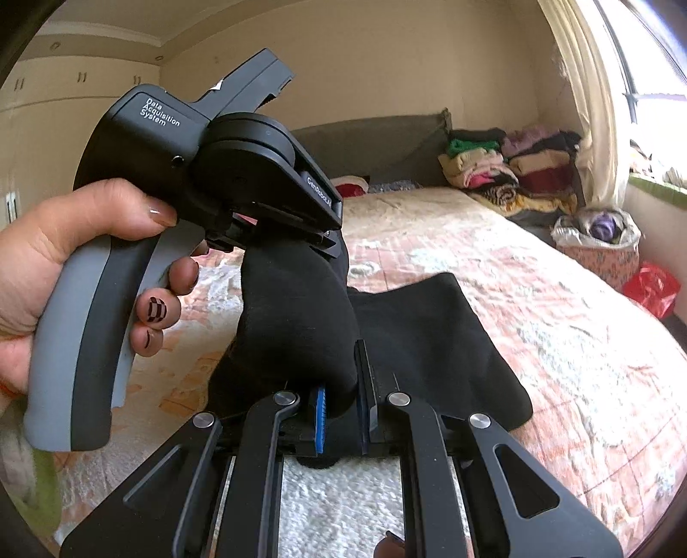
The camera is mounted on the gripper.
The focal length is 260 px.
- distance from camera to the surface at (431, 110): 177.4 centimetres
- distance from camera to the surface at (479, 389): 15.7 centimetres
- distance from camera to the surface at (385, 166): 183.7 centimetres
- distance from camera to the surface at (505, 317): 26.3 centimetres
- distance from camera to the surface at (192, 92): 195.2 centimetres
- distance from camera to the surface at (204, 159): 7.4 centimetres
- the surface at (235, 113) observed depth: 7.7 centimetres
